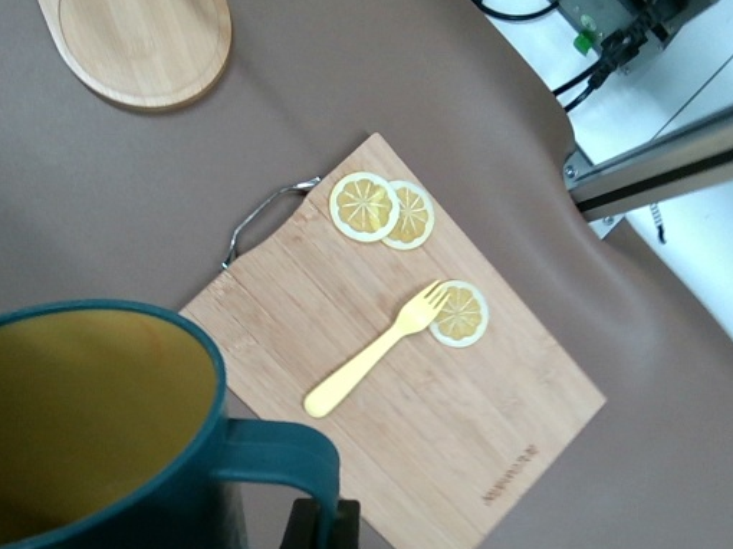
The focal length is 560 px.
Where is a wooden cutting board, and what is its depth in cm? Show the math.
Pixel: (447, 433)
Opposite edges: (277, 231), (521, 495)
Apparent span = sqrt((521 - 277)^2 + (495 - 231)^2) = 359 px
True span: about 32.3 cm
Distance from the camera = focal length * true span / apparent span = 560 * 32.3 / 359 = 50.4 cm
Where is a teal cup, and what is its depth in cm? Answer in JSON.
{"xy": [74, 457], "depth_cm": 16.9}
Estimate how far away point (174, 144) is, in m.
0.45
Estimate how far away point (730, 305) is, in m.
0.59
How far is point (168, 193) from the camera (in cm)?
45.2
